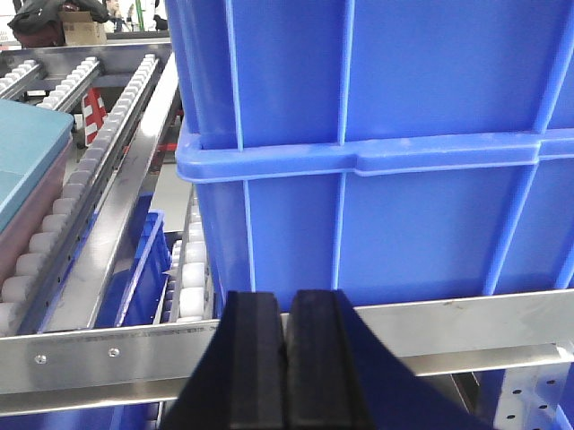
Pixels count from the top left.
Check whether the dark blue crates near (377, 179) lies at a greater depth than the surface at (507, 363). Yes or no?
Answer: no
